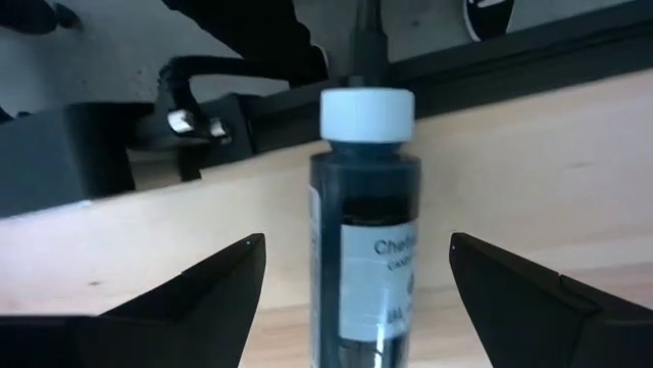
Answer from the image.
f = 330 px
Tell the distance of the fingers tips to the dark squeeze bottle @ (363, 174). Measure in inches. approximately 1.4 inches
